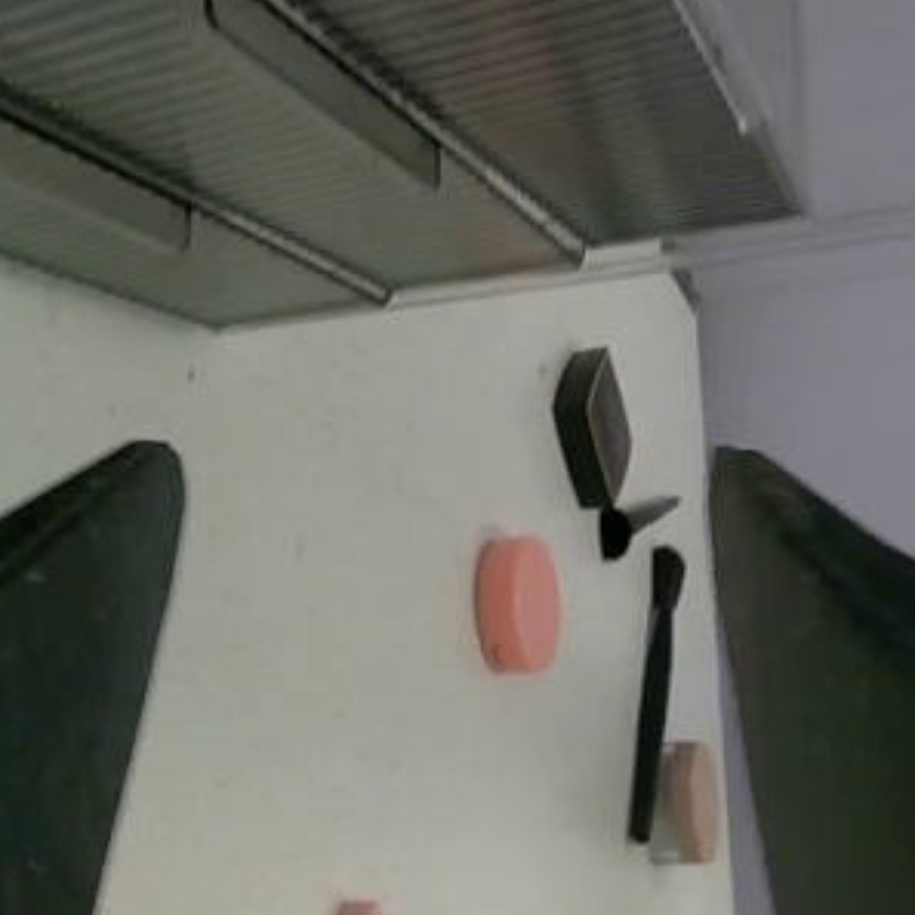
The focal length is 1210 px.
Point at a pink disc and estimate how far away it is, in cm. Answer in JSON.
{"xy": [512, 605], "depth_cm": 47.1}
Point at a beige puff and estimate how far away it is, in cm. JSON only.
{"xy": [688, 802], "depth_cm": 65.1}
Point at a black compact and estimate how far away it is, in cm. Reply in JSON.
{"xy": [589, 426], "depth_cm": 59.8}
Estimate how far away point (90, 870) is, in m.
0.12
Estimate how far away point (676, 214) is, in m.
0.26
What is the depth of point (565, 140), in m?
0.21
